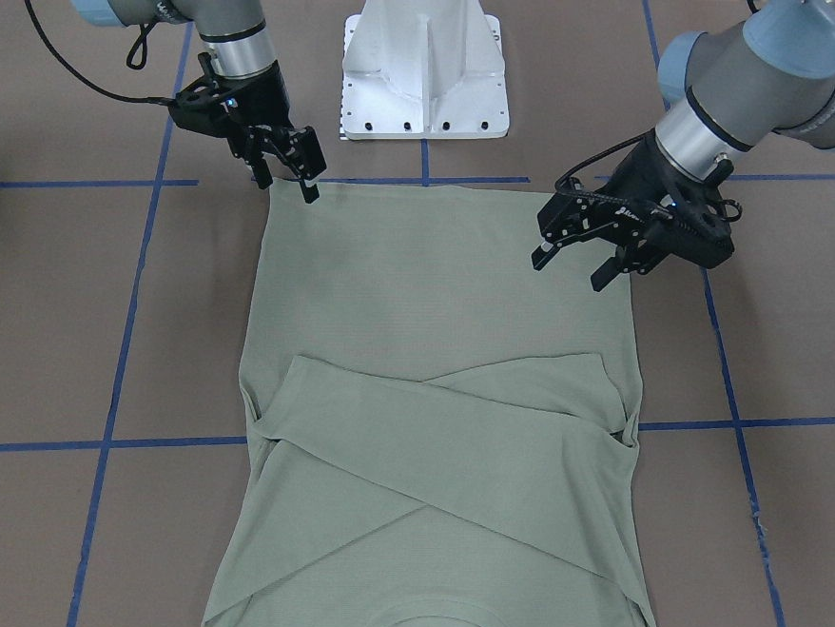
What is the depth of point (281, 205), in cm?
96.0
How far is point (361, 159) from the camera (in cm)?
101.3
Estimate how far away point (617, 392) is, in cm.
85.9
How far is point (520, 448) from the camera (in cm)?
82.2
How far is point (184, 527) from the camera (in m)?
0.78
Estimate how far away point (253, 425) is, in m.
0.81
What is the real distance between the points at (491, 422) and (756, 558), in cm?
35.6
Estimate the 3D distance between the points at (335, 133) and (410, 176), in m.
0.14
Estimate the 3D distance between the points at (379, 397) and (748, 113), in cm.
52.7
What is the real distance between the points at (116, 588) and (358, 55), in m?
0.81
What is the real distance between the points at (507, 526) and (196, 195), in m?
0.65
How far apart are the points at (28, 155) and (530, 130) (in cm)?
76.4
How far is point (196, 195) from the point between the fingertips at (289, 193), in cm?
17.1
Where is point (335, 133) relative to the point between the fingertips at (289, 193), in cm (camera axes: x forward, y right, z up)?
12.7, 3.6, 12.3
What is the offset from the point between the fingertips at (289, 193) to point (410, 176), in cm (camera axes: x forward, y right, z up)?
10.7, 15.5, 5.1
